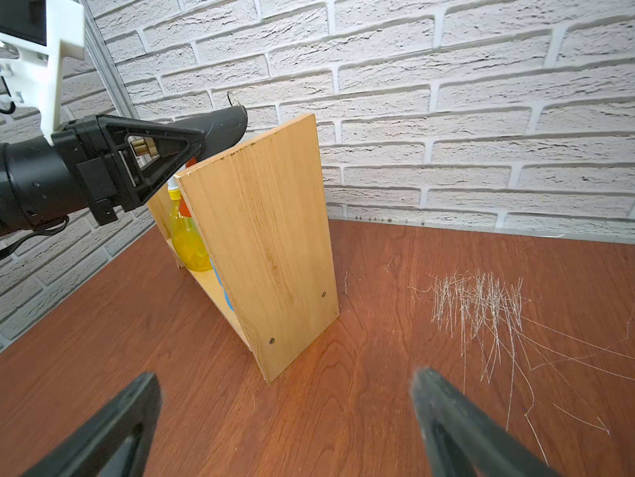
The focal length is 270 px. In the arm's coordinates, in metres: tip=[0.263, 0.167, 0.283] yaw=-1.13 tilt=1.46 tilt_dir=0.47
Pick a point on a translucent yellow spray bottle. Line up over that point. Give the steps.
Translucent yellow spray bottle: pixel (184, 234)
Spot straight below the gripper: below the picture
Offset right in the picture ~ -0.205 m
Offset up in the picture ~ 0.319 m
Picture right, in the arm's axes = (cos(yaw), sin(yaw)) = (cos(-1.13), sin(-1.13)) = (0.427, -0.904)
Picture up, in the arm's axes = (-sin(yaw), cos(yaw)) = (0.904, 0.427)
Move = offset right * picture right + offset up * picture up = -0.205 * (0.427, -0.904) + 0.319 * (0.904, 0.427) = (0.201, 0.322) m
New position = tip + move = (0.263, 0.167) + (0.201, 0.322) = (0.464, 0.489) m
Distance to move = sqrt(0.201**2 + 0.322**2) = 0.380 m
Lined up already (within 0.02 m)? 0.380 >= 0.02, so no
